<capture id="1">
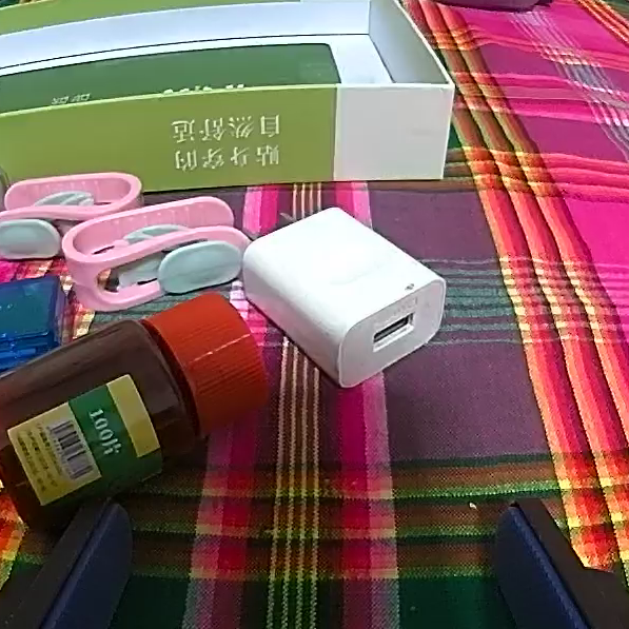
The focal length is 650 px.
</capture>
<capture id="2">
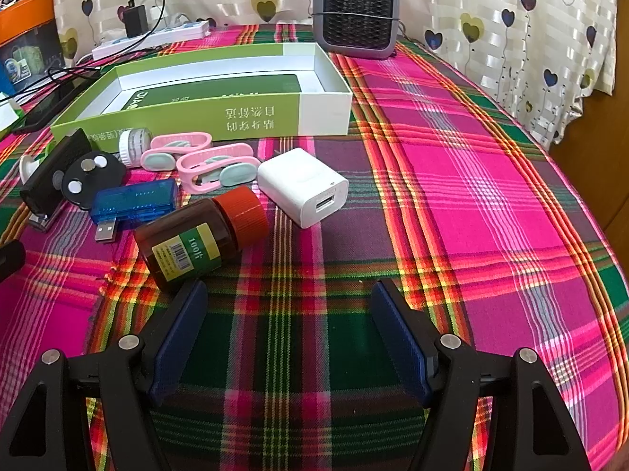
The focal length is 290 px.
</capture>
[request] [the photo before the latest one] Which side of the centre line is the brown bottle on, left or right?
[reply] left
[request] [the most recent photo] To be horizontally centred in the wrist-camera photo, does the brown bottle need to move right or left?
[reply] right
